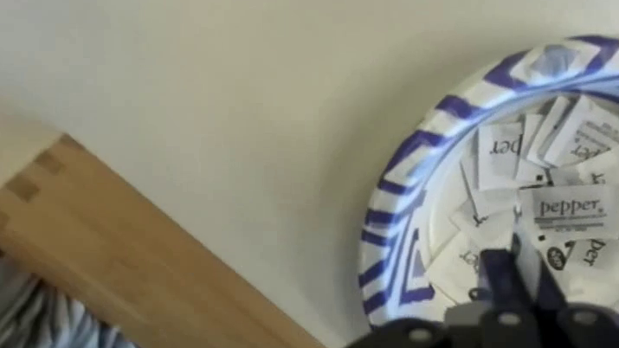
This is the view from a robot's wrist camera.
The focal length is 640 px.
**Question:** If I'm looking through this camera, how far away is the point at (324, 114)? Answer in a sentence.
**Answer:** It's 0.226 meters away.

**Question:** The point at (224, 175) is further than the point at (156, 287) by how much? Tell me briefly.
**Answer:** 0.033 meters more distance.

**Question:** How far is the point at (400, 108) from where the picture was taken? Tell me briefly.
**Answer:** 0.225 meters or so.

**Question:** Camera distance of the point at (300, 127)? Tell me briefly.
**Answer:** 0.228 meters, roughly.

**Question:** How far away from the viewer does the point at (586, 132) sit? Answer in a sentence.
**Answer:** I'd estimate 0.218 meters.

